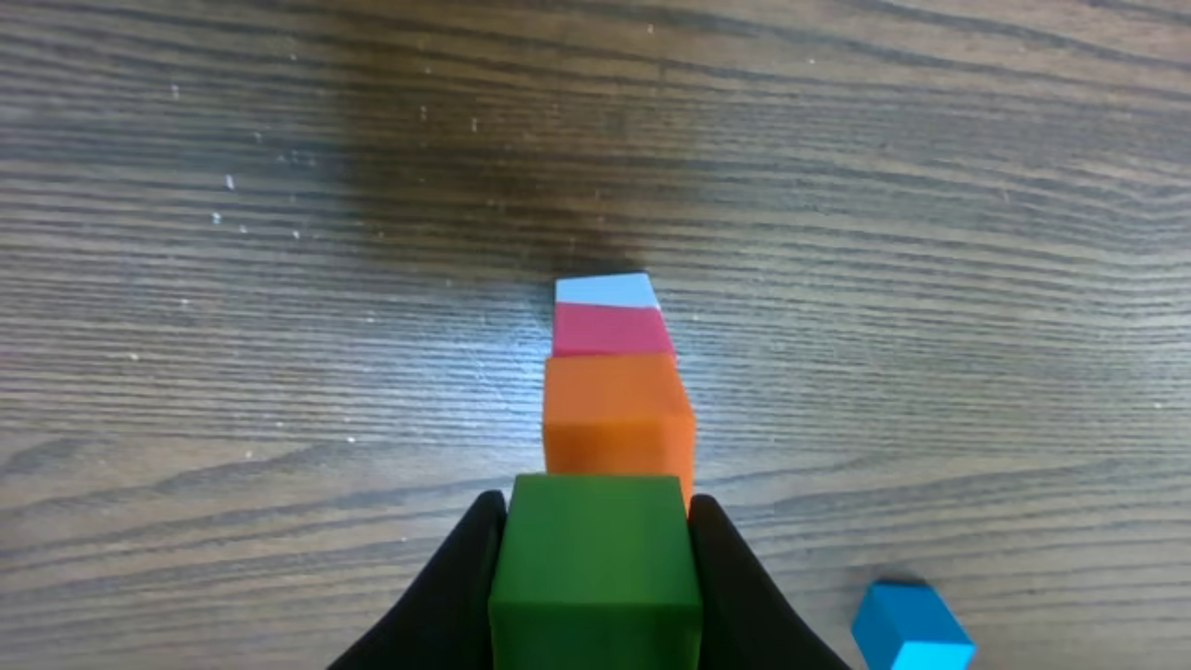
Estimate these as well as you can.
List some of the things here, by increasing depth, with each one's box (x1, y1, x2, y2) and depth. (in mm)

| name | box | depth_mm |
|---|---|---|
| orange cube | [543, 354, 696, 504] | 111 |
| pink cube | [553, 303, 674, 357] | 141 |
| light blue cube | [556, 272, 659, 309] | 162 |
| bright blue cube | [852, 583, 975, 670] | 208 |

